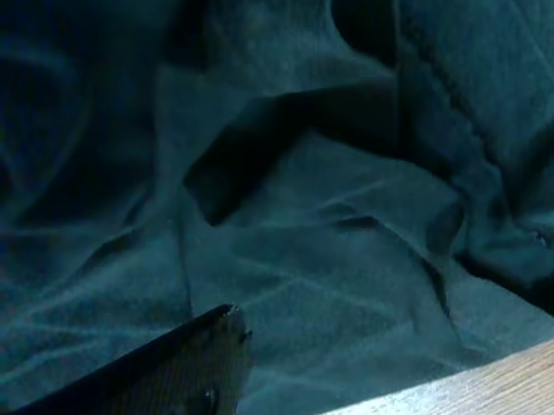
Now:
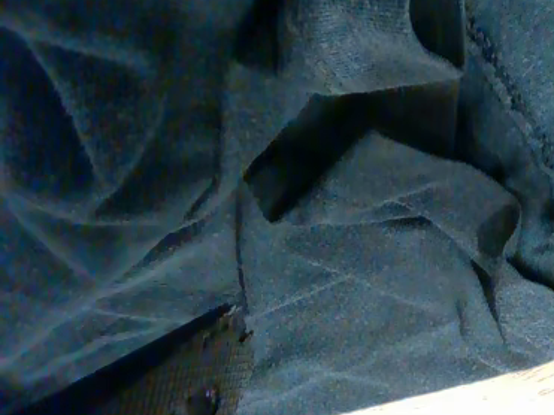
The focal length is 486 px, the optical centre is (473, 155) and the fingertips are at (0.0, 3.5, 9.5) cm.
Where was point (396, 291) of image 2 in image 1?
[347, 293]
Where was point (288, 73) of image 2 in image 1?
[219, 75]
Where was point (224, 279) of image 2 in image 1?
[169, 287]
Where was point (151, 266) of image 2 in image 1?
[89, 276]
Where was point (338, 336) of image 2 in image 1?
[291, 341]
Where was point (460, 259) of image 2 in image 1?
[410, 257]
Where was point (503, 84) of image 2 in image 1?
[442, 82]
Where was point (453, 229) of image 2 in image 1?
[400, 227]
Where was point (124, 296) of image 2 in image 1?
[61, 309]
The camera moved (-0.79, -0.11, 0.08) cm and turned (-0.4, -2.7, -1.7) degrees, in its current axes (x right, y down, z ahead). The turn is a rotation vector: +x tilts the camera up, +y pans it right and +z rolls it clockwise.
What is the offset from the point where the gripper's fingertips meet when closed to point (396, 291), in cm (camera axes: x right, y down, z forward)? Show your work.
Same point in image 1: (347, 293)
Lens distortion: small
Without the rotation = (347, 293) rotated by (0.4, 2.7, 1.7) degrees = (367, 284)
Parallax in x = 367 - 396 = -29 px
Pixels from centre = 367 - 473 = -106 px
Depth = (focal length * move right - pixels from centre * move ahead) / parallax = (486 * (-0.79) - (-106) * 0.08) / (-29) = (-383.94 - (-8.48)) / (-29) = -375.46 / (-29) = 12.9 cm
Right of the camera = (x - centre x) * depth / focal length = (396 - 473) * 12.9 / 486 = -2.0 cm
Down from the camera = (y - centre y) * depth / focal length = (291 - 155) * 12.9 / 486 = 3.6 cm
From the fingertips = (right, down, depth) - fingertips = (-2.0, 3.6, 12.9) - (0.0, 3.5, 9.5) = (-2.0, 0.1, 3.4) cm
Is that point where the fingertips would close? no
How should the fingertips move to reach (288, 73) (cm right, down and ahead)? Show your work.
Same point in image 1: (219, 75)
Lens distortion: small
Without the rotation = (219, 75) rotated by (0.4, 2.7, 1.7) degrees = (250, 66)
Parallax in x = 250 - 288 = -38 px
Pixels from centre = 250 - 473 = -223 px
Depth = (focal length * move right - pixels from centre * move ahead) / parallax = (486 * (-0.79) - (-223) * 0.08) / (-38) = (-383.94 - (-17.84)) / (-38) = -366.1 / (-38) = 9.6 cm
Right of the camera = (x - centre x) * depth / focal length = (288 - 473) * 9.6 / 486 = -3.7 cm
Down from the camera = (y - centre y) * depth / focal length = (73 - 155) * 9.6 / 486 = -1.6 cm
From the fingertips = (right, down, depth) - fingertips = (-3.7, -1.6, 9.6) - (0.0, 3.5, 9.5) = (-3.7, -5.1, 0.1) cm
Is that point where the fingertips would close? no
